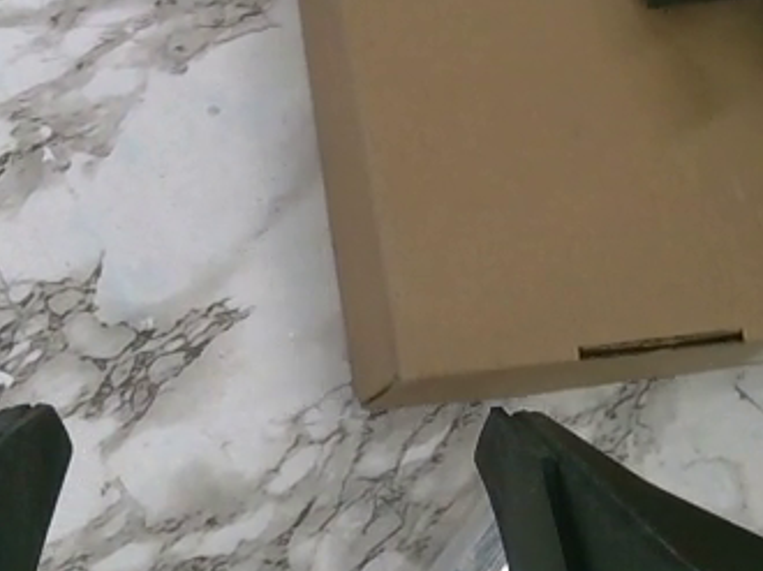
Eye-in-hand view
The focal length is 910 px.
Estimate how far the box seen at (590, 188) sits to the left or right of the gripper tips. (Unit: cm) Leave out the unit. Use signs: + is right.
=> +10.0
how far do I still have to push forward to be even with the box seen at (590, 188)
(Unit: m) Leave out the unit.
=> 0.146
